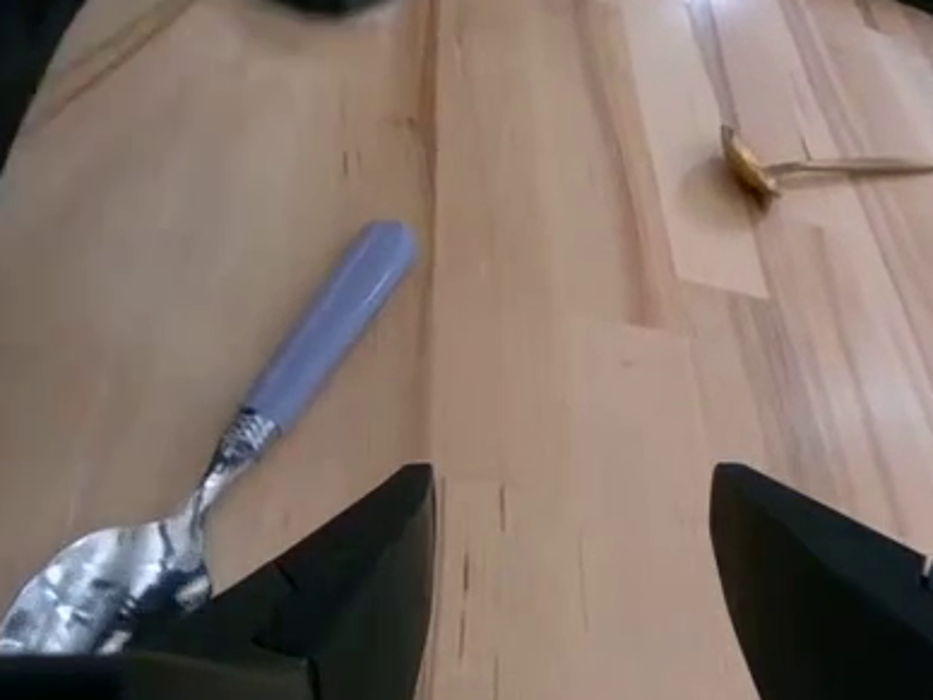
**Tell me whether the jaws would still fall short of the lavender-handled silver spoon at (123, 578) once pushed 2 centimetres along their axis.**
yes

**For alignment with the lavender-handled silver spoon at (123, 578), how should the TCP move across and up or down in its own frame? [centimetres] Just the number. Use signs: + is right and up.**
[-9.1, -4.3]

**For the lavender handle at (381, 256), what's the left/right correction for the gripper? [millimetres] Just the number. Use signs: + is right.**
-51

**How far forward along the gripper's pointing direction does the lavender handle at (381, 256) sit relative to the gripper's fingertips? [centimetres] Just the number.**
13.8

